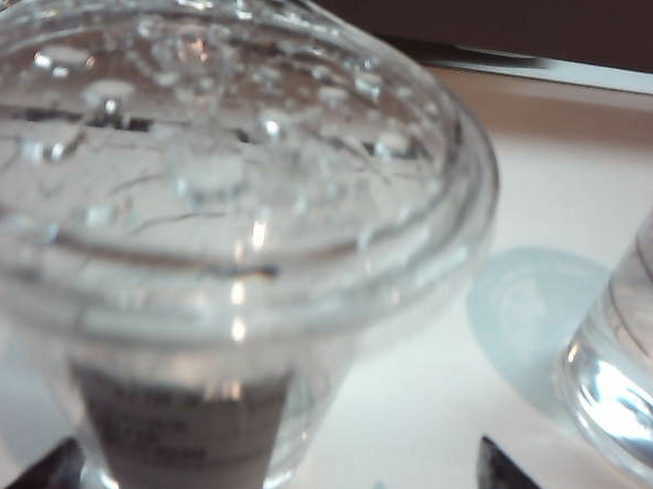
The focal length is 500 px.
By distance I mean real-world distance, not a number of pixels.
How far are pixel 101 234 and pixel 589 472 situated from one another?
199 mm

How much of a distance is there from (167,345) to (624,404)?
151 millimetres

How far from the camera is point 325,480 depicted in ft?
0.489

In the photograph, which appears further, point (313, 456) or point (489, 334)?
point (489, 334)

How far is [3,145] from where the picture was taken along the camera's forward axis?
0.231 metres

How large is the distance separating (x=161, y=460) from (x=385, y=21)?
14.16 inches

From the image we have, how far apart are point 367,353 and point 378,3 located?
11.01 inches

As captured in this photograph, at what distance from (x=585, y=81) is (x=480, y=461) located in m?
0.399

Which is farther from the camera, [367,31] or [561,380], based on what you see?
[367,31]

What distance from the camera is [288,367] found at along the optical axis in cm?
17.6

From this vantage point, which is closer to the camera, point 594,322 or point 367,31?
point 594,322

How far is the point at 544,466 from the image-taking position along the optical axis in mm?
165

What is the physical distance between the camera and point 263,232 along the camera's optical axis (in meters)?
0.226

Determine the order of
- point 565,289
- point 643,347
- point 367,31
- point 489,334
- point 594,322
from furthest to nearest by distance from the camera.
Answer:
1. point 367,31
2. point 565,289
3. point 489,334
4. point 594,322
5. point 643,347

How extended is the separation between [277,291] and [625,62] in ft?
1.233

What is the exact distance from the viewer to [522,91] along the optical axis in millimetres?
410

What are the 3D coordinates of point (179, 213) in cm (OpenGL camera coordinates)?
(-6.5, 1.4, -22.4)

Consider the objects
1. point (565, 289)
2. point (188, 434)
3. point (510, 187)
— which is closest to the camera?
point (188, 434)

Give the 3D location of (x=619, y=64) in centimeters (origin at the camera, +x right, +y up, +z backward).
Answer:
(23.8, 14.6, -41.4)

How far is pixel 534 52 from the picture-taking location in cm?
40.3

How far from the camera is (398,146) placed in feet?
0.994

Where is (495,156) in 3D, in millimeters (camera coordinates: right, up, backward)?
(106, 55, -318)

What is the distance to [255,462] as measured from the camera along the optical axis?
10.1cm
